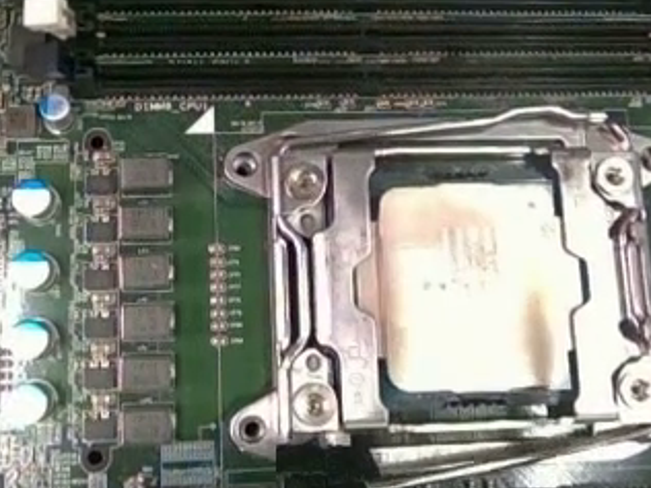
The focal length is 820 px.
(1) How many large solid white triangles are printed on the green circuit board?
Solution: One
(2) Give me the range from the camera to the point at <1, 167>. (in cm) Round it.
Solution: 17 centimeters
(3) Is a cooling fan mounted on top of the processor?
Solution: No, its top is uncovered.
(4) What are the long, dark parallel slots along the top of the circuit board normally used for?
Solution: They are normally used to hold memory modules and connect them to the board.
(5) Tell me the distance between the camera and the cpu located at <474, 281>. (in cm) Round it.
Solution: 18 centimeters
